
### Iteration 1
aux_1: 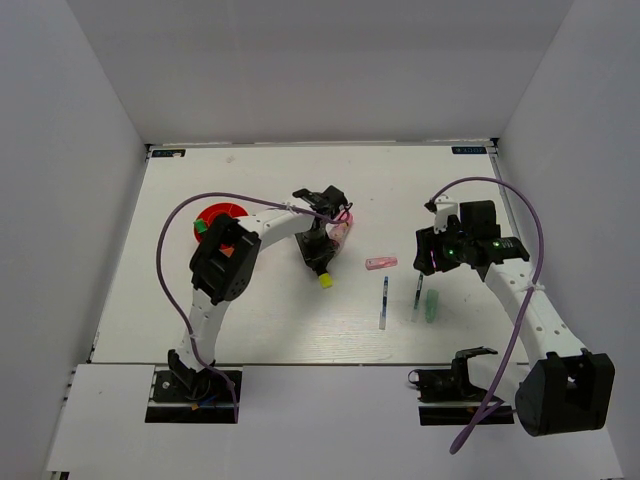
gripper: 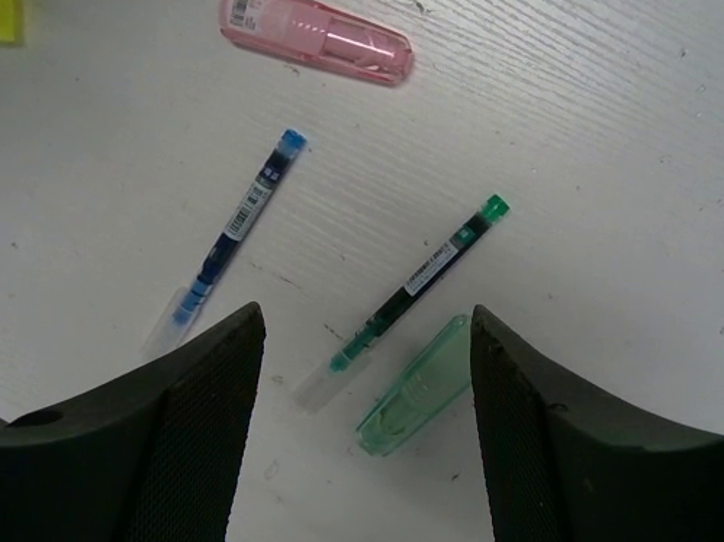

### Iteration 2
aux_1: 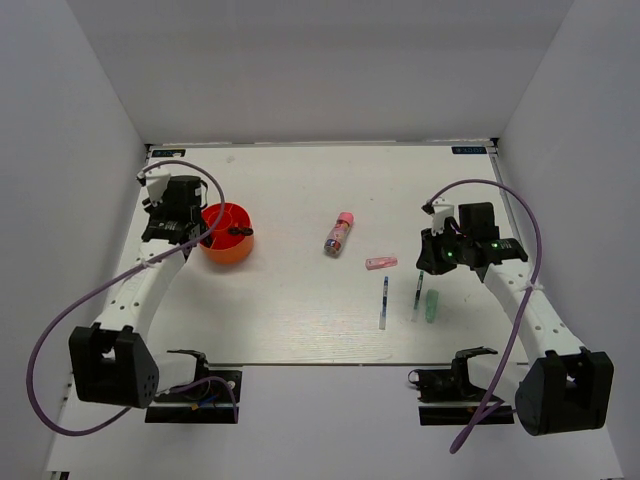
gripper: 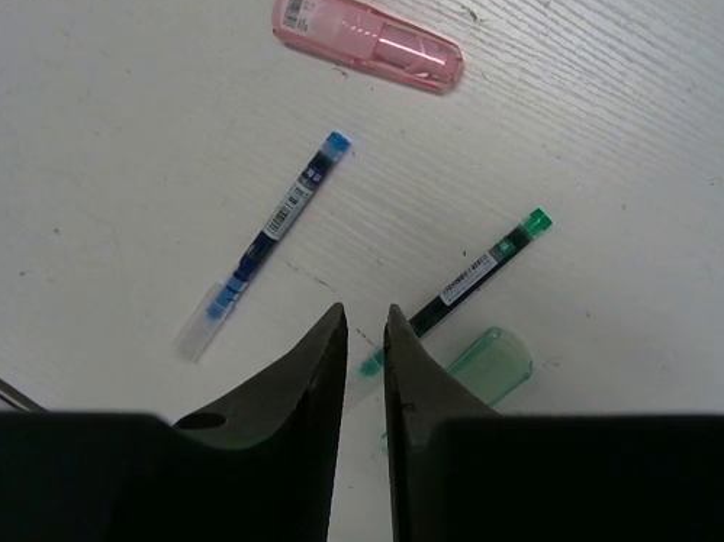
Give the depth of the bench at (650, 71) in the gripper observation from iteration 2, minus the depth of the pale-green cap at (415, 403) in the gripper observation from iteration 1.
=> -3.6 cm
